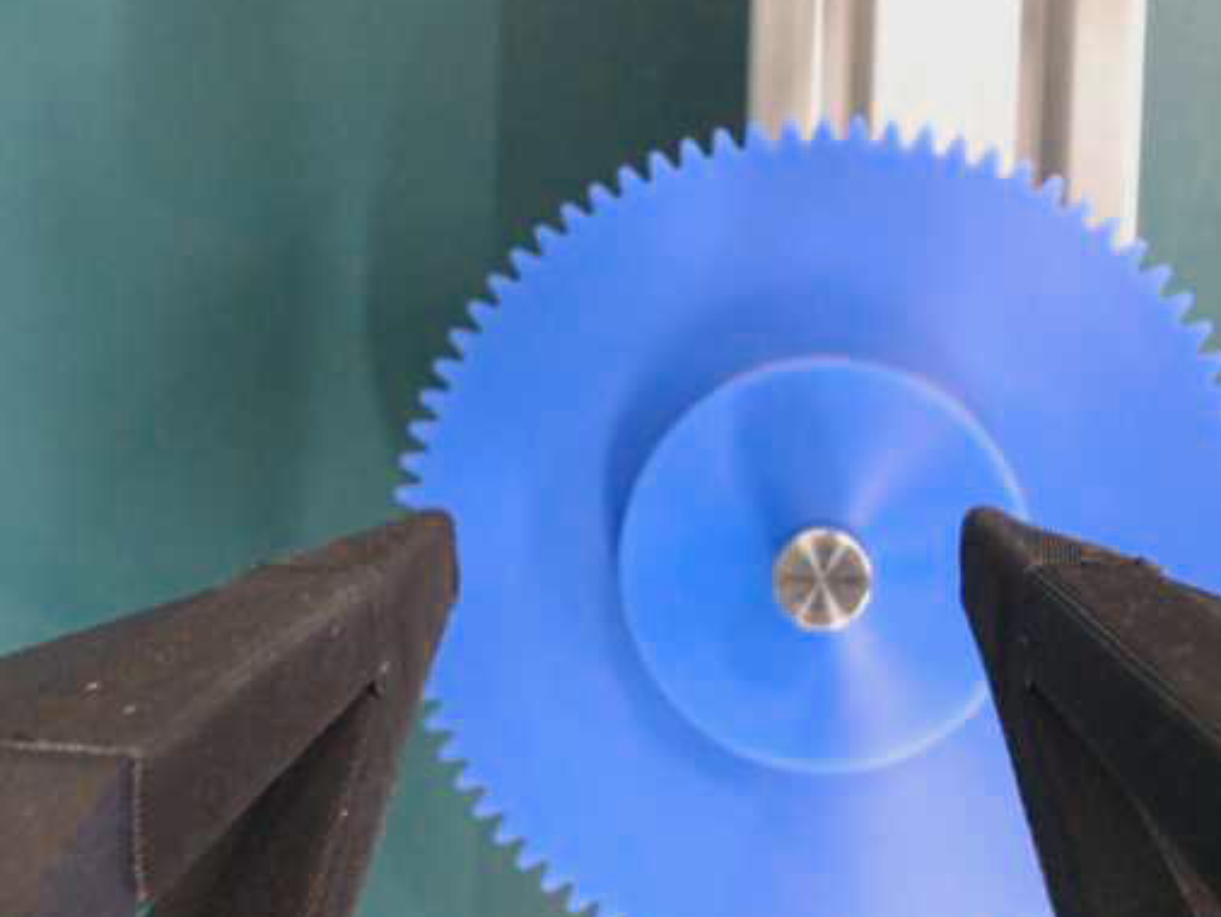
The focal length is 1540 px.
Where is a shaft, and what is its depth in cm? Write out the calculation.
Position in the image: (824, 575)
Endpoints: (822, 527), (822, 628)
Size in the image = 628 − 527 = 101 px
Actual size ≈ 1.3 cm
Depth = focal length × actual size / size in the image = 1540 × 1.3 / 101 = 19.8 cm
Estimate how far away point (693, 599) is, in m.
0.211
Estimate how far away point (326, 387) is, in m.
0.273
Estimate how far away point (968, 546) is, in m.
0.159
